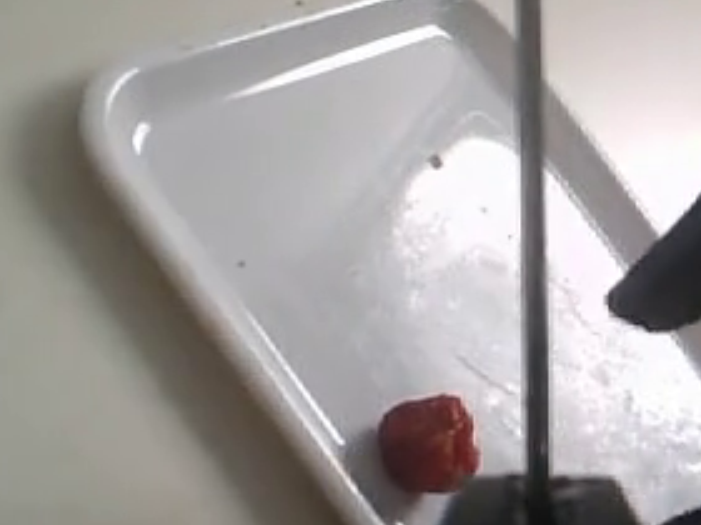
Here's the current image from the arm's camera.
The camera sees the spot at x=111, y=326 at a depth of 29.3 centimeters.
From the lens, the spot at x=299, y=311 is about 32.7 centimeters away.
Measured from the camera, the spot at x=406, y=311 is 35.0 centimeters away.
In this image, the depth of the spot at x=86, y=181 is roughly 30.9 centimeters.
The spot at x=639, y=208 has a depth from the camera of 43.5 centimeters.
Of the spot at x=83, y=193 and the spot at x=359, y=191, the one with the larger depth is the spot at x=359, y=191.
